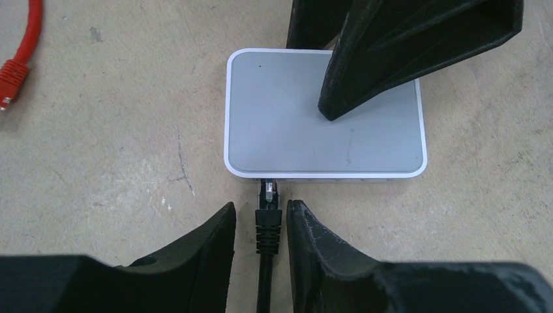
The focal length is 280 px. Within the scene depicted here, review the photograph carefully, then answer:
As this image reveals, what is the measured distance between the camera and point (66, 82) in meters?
0.16

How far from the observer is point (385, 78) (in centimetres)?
12.3

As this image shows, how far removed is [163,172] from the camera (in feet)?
0.52

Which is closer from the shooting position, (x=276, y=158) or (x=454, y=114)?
(x=276, y=158)

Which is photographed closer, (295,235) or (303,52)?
(295,235)

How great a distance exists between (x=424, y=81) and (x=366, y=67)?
0.267ft

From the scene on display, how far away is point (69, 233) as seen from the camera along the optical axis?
0.494 feet

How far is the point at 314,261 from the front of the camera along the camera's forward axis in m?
0.07

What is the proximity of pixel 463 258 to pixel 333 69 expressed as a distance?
135mm

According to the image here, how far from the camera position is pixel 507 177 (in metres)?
0.17

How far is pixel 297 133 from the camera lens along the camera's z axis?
0.459 ft

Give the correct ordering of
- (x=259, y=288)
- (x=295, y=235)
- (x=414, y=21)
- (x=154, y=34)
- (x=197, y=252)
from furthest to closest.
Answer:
(x=154, y=34) > (x=259, y=288) > (x=295, y=235) > (x=414, y=21) > (x=197, y=252)

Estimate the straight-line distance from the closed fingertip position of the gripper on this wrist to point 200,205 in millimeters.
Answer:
38

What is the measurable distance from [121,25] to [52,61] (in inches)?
1.77

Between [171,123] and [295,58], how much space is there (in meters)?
0.08

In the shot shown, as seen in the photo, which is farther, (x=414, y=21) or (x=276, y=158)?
(x=276, y=158)

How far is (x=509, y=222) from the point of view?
6.54 inches

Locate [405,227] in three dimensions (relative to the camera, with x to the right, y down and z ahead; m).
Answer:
(0.073, 0.040, 0.162)

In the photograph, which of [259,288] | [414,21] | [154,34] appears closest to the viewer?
[414,21]

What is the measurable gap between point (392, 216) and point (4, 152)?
0.22m

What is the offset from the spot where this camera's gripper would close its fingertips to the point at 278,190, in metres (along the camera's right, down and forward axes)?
(0.007, -0.006, 0.012)

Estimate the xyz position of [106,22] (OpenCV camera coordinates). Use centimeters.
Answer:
(-10.6, -8.3, 16.9)

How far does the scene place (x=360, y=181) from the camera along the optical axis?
162 mm

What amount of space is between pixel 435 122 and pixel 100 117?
0.20 metres

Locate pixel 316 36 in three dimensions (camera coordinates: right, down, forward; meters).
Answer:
(0.020, -0.068, 0.156)

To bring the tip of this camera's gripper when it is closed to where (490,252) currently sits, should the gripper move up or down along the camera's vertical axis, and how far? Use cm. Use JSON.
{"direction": "down", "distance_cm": 3.1}

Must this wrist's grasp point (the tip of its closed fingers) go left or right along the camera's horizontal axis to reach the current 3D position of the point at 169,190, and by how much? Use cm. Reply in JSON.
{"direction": "left", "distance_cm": 5.4}
